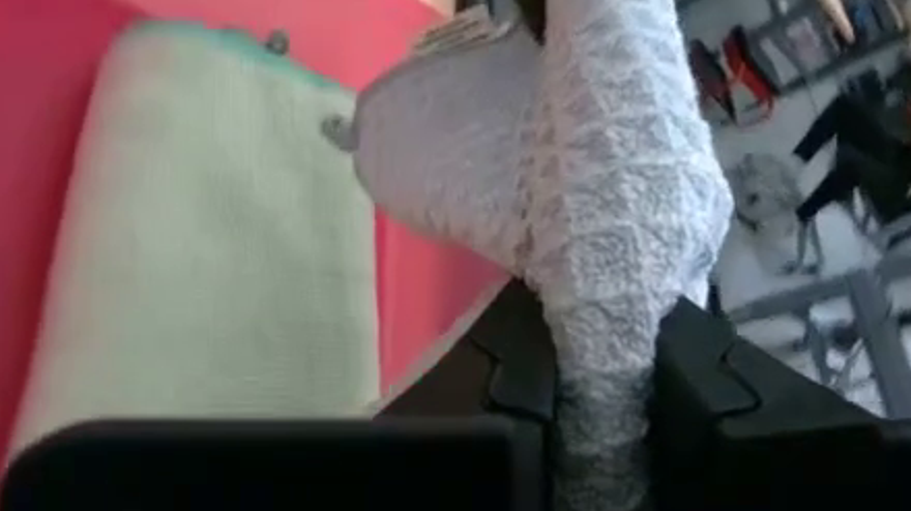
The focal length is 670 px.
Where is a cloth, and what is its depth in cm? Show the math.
Pixel: (208, 319)
Edges: (58, 236), (371, 227)
Size in the image = √((371 - 58)² + (236 - 227)²) = 313 px
Real size ≈ 8.8 cm
Depth = focal length · real size / size in the image = 670 · 8.8 / 313 = 18.8 cm
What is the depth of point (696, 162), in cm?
9.2
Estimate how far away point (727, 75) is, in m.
3.27
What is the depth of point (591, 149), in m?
0.09
